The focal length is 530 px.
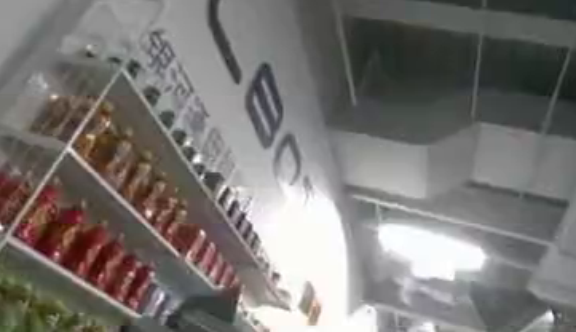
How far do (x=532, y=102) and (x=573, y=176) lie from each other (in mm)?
790

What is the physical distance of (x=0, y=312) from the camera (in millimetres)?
1687

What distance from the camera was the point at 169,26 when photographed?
2.563 metres

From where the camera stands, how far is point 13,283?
1.739 meters

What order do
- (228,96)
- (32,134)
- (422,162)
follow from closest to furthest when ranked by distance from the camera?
(32,134) < (228,96) < (422,162)

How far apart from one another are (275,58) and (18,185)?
2190 millimetres

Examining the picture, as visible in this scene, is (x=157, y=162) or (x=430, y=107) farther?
(x=430, y=107)

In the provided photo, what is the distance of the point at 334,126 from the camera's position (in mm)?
4918

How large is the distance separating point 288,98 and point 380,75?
147.2 cm

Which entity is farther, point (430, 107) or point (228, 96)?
point (430, 107)

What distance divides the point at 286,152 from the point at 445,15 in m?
1.583

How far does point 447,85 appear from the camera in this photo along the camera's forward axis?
4.846 meters

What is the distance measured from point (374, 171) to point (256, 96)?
212.7 centimetres

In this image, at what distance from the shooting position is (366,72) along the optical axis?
16.099 ft

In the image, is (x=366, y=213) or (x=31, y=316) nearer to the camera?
(x=31, y=316)

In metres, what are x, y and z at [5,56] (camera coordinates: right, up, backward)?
(-0.930, 0.362, -1.834)

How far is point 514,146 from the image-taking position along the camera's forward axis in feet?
15.021

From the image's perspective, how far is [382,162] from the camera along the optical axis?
5052mm

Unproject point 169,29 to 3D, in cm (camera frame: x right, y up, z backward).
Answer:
(-55.1, 64.6, -256.9)

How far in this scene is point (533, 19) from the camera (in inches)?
133.01

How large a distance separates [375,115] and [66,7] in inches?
129.68

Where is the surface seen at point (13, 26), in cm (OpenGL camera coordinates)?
(-90.4, 46.3, -183.3)

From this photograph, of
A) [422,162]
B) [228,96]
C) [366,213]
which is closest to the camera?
[228,96]
